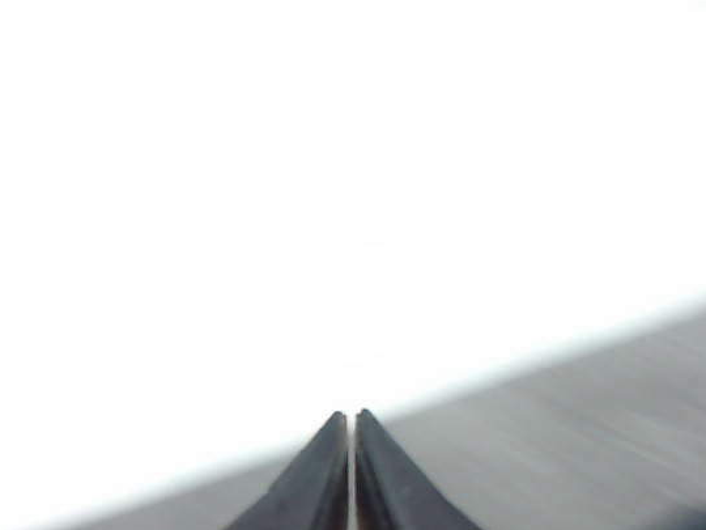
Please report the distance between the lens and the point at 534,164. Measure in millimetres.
~845 millimetres
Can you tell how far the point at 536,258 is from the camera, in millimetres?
~890 millimetres
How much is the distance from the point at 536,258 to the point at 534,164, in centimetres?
~14.1 centimetres
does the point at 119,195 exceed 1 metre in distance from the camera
no
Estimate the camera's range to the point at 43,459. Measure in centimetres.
~67.2 centimetres
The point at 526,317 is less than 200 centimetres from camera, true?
yes
